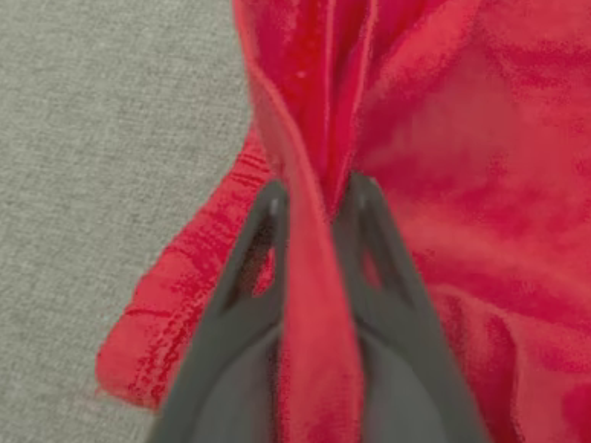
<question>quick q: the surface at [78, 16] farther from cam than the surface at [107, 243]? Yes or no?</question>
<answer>yes</answer>
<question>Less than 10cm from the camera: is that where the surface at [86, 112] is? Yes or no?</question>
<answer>no</answer>
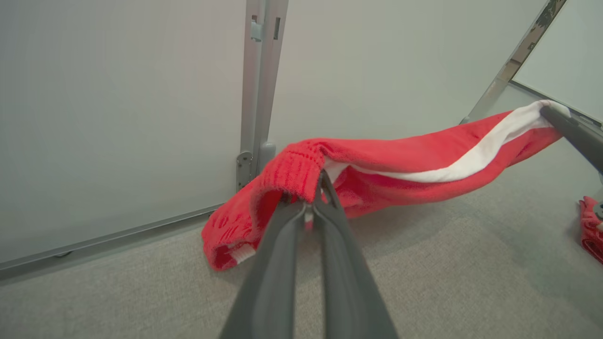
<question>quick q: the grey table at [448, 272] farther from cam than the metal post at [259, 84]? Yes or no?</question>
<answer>no</answer>
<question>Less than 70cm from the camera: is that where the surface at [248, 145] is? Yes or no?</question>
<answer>yes</answer>
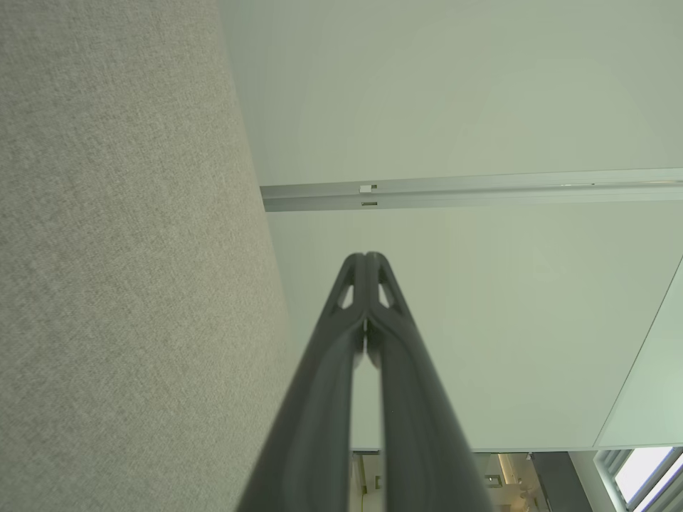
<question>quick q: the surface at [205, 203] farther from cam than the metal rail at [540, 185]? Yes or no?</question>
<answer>no</answer>
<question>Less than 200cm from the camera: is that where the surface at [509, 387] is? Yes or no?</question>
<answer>yes</answer>
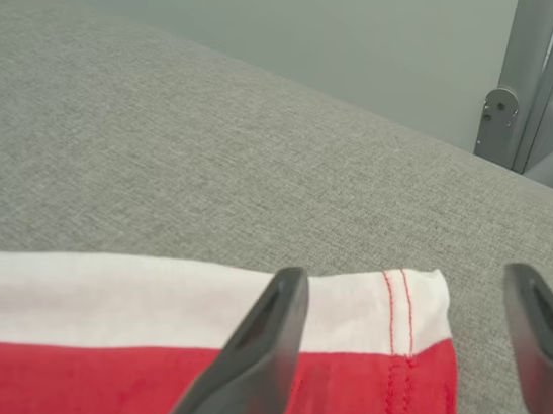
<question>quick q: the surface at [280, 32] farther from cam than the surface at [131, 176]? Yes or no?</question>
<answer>yes</answer>
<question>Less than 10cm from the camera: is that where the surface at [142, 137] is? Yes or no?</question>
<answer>no</answer>
